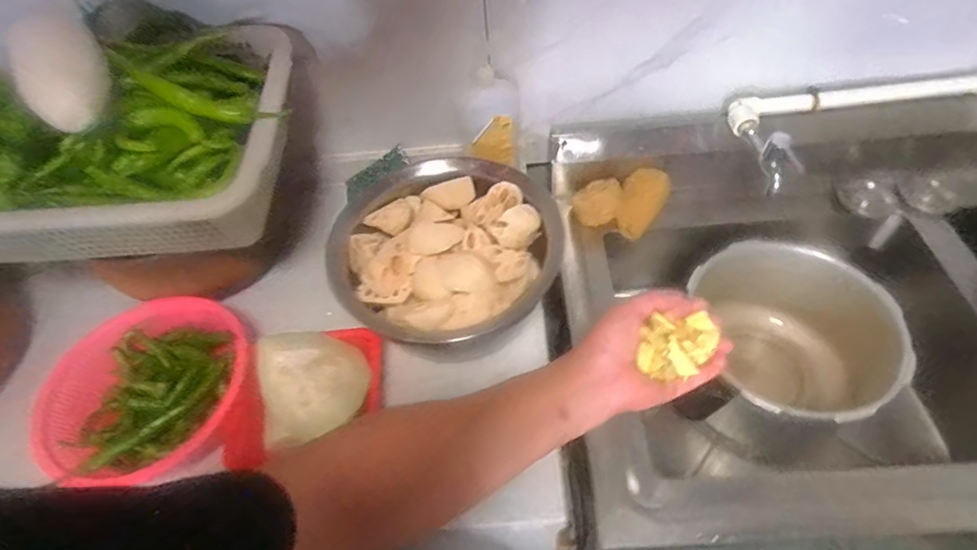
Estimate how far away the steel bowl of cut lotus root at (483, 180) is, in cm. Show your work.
Endpoints: (326, 250), (564, 250)
Real size ≈ 31.9 cm
Size in pixels = 564 − 326 = 238 px
Focal length ≈ 520 px
Depth = focal length × real size ÷ size in pixels = 520 × 31.9 ÷ 238 = 69.7 cm
